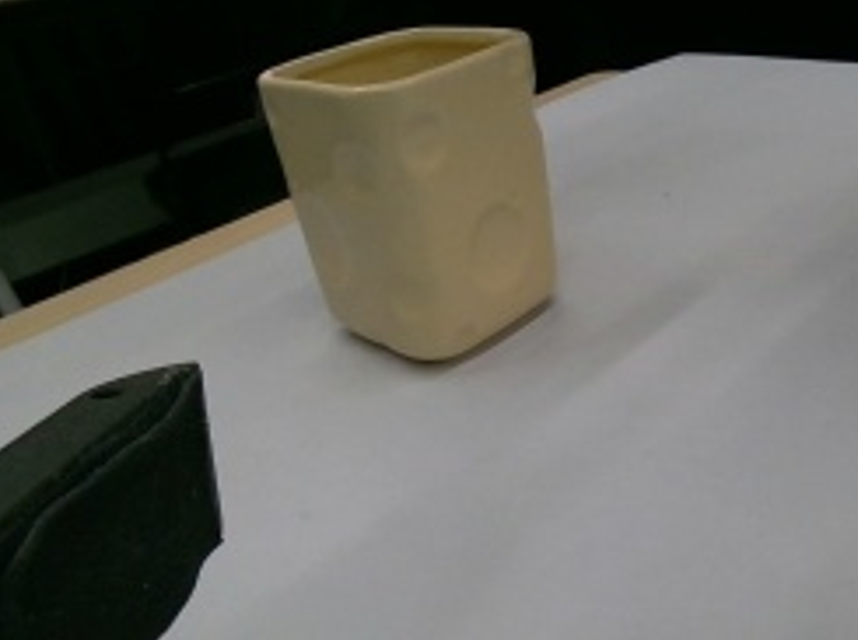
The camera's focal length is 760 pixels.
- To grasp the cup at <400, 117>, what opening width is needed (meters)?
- 0.100 meters
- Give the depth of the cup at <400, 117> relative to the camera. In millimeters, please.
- 247 millimeters
